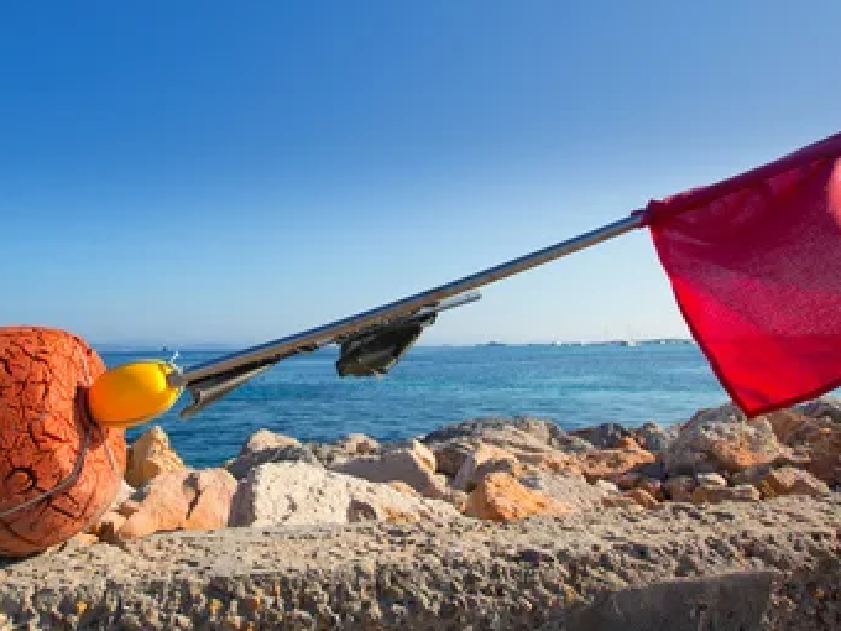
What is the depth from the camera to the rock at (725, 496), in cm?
409.4
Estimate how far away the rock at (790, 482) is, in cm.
415.4
